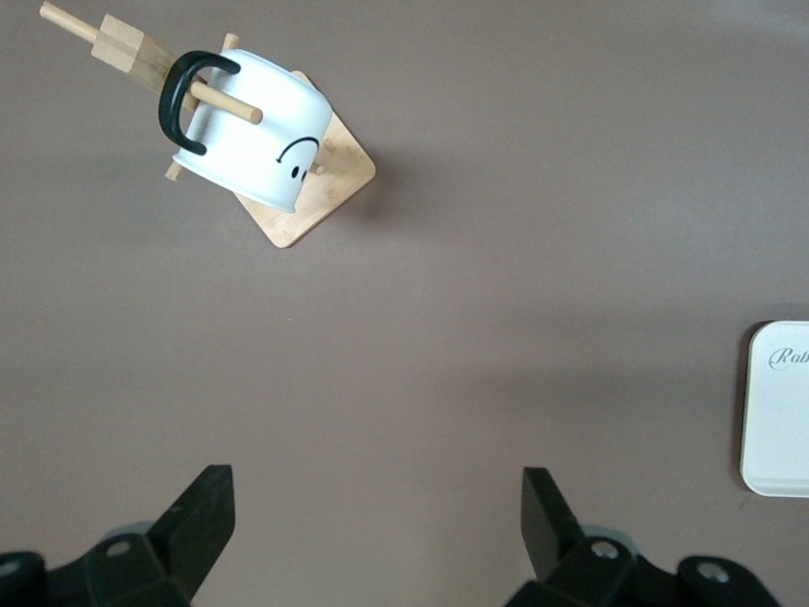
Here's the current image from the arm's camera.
Give me the signed offset of the cup from the camera along each of the axes x forward, y right, z down, in mm.
Answer:
(333, -100, -101)
where's the black handle relative to the fingertips? xyz in mm, axes x forward, y right, z down
Answer:
(128, -119, -210)
